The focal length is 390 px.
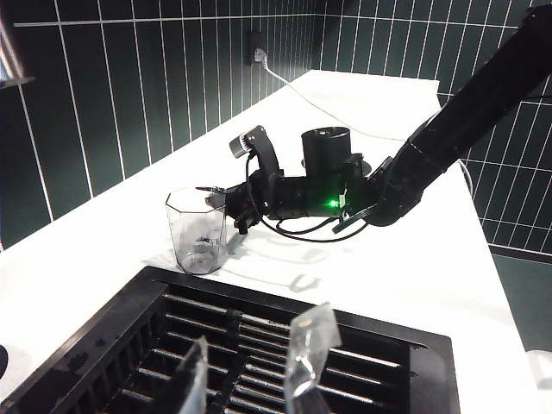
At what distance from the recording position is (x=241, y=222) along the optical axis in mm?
494

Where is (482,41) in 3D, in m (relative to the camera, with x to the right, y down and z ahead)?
(0.761, -0.636, 1.504)

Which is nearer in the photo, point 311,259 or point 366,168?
point 366,168

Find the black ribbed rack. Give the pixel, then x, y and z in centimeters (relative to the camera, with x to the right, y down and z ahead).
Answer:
(260, 337), at (-2.8, 15.8, 47.7)

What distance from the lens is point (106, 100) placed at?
1.896ft

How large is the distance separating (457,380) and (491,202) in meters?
1.641

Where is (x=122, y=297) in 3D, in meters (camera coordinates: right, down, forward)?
(-0.194, 0.108, 0.472)

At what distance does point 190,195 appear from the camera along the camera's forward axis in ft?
1.750

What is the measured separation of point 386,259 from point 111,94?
0.479 m

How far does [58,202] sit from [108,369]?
9.51 inches

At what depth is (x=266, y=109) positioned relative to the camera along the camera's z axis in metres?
1.180

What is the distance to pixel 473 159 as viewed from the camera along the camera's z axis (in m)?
1.766

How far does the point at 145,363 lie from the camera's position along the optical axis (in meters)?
0.474

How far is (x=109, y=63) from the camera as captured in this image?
57.0 cm

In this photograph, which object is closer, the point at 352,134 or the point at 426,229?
the point at 426,229

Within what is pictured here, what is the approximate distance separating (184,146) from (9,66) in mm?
674

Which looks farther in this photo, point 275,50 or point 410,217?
point 275,50

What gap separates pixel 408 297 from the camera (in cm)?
51.2
